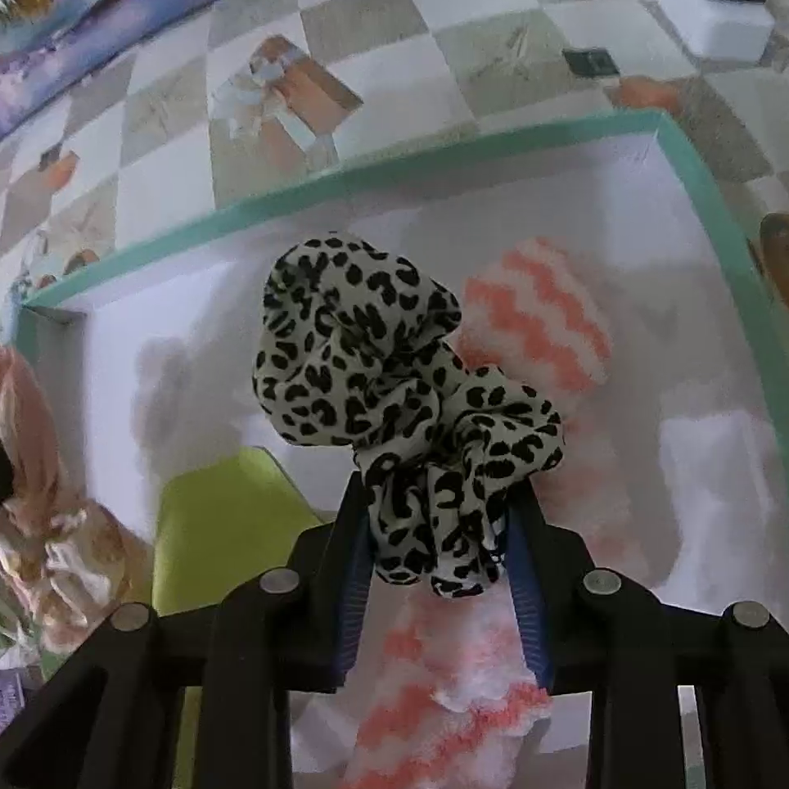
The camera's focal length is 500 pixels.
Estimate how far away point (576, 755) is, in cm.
12.8
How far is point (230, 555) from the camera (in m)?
0.14
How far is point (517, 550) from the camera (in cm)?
9.3
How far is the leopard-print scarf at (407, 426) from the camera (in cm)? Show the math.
Physical span ≈ 8.0 cm
Endpoints: (269, 273), (503, 532)
Span in pixels = sqrt((503 - 269)^2 + (532 - 273)^2) = 349 px
Distance = focal length * physical span / span in pixels = 500 * 8.0 / 349 = 11.5 cm
